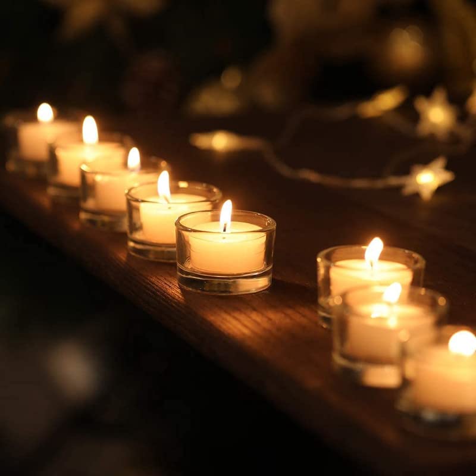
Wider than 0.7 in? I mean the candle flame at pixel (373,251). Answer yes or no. no
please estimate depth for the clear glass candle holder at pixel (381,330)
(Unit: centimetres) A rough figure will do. It's 57 cm away.
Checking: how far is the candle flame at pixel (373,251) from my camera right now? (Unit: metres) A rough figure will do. Looks like 0.65 m.
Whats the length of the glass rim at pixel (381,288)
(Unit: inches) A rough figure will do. I make the glass rim at pixel (381,288) about 2 in.
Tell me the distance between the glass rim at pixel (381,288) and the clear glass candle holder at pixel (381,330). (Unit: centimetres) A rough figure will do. They're about 3 cm apart.
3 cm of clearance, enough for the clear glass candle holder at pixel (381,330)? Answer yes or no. no
